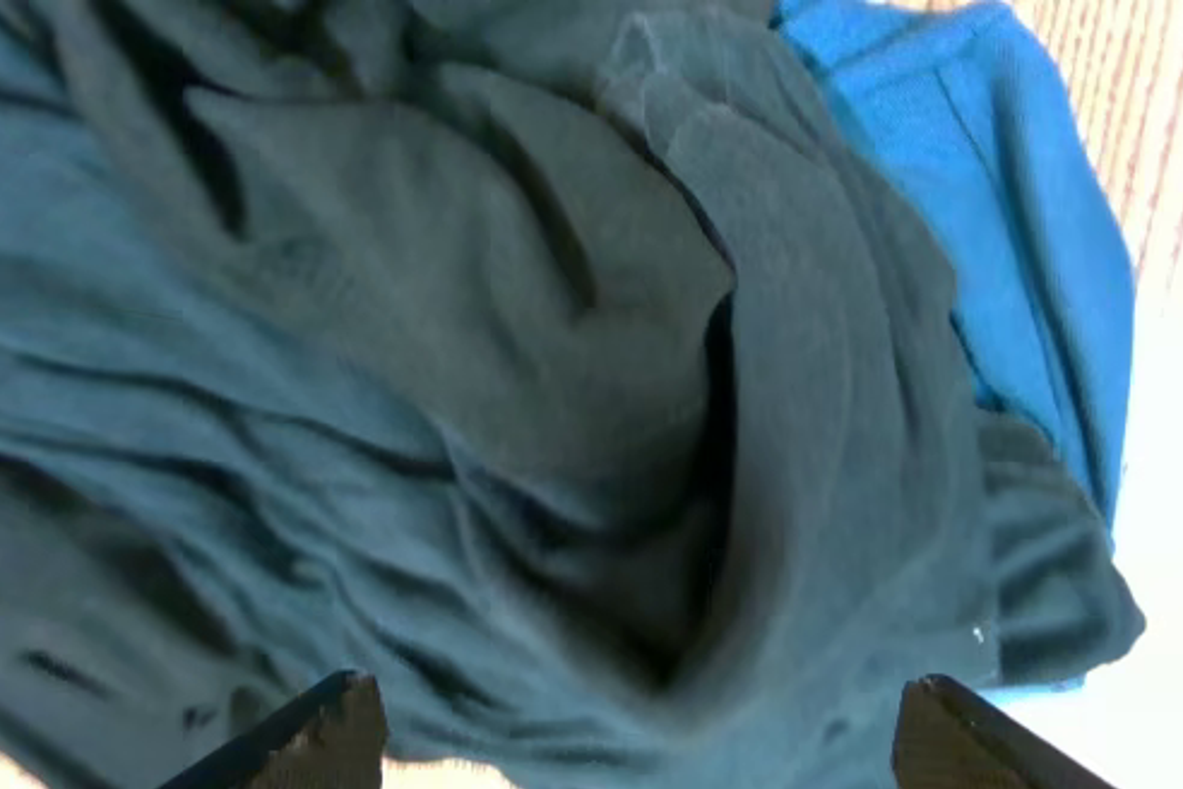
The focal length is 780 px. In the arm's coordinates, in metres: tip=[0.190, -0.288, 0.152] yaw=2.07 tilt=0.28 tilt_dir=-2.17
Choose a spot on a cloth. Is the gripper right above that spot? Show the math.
Cloth: at (434, 292)
Where the gripper would land: (677, 552)
Offset right in the image ~ -0.043 m
Offset up in the image ~ 0.050 m
Image right, in the arm's axes = (cos(yaw), sin(yaw)) = (cos(2.07), sin(2.07)) = (-0.479, 0.878)
Image up, in the arm's axes = (-sin(yaw), cos(yaw)) = (-0.878, -0.479)
Move = offset right * image right + offset up * image up = -0.043 * (-0.479, 0.878) + 0.050 * (-0.878, -0.479) = (-0.023, -0.062) m
Target = tip + move = (0.190, -0.288) + (-0.023, -0.062) = (0.167, -0.350) m
Distance to move = sqrt((-0.023)**2 + (-0.062)**2) = 0.066 m
Lined up (within 0.02 m)? 0.066 >= 0.02, so no
